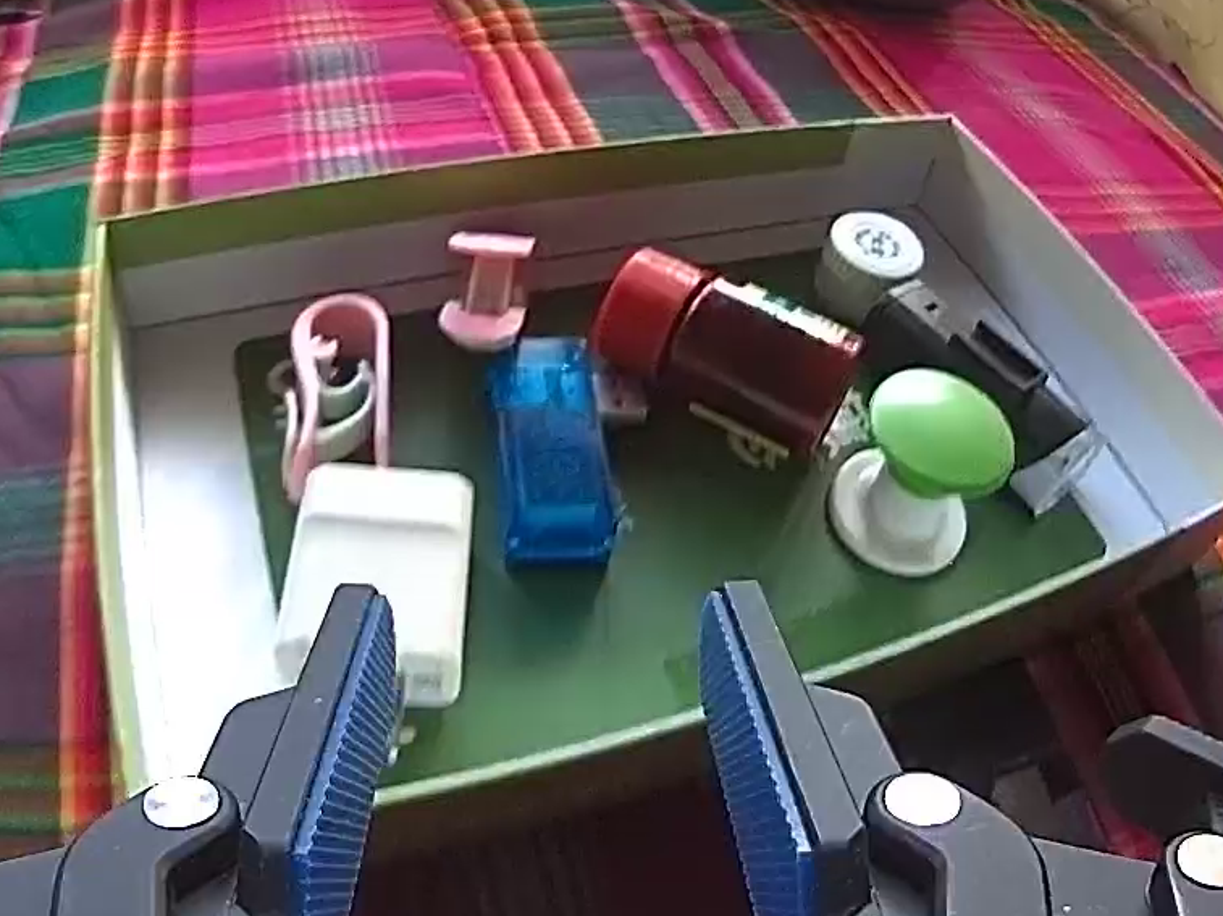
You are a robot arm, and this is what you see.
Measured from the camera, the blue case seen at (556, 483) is 0.20 m away.
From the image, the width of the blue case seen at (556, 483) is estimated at 0.02 m.
